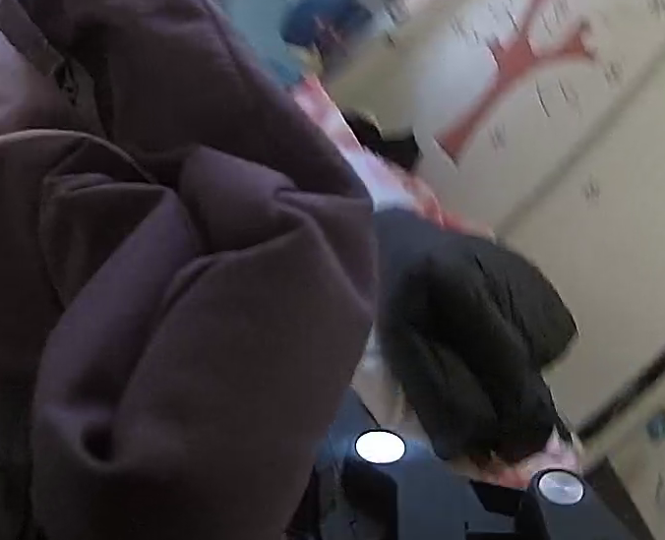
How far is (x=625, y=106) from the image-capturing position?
1513 millimetres

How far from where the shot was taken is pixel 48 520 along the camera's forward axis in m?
0.068

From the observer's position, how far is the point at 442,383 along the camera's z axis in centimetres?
61.8

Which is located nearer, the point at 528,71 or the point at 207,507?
the point at 207,507

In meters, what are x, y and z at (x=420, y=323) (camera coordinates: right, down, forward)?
(0.093, 0.056, 0.637)

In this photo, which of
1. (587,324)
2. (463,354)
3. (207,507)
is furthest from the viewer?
(587,324)

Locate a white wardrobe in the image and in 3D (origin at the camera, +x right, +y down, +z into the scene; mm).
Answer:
(661,39), at (967, -579, 1460)

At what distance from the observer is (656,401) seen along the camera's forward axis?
1.371 metres

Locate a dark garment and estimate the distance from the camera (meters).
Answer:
(474, 334), 0.624 meters

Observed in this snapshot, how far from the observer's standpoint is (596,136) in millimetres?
1552

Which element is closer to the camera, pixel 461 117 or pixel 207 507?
pixel 207 507

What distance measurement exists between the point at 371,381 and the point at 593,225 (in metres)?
1.129

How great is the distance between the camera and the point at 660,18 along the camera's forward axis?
146.1cm

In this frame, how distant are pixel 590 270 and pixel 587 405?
1.122 ft

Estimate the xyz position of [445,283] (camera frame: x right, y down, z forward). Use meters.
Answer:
(0.116, 0.016, 0.625)

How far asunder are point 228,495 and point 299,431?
0.013 metres

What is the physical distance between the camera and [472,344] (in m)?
0.626

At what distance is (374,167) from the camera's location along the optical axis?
1181mm

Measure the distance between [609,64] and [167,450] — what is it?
5.831ft
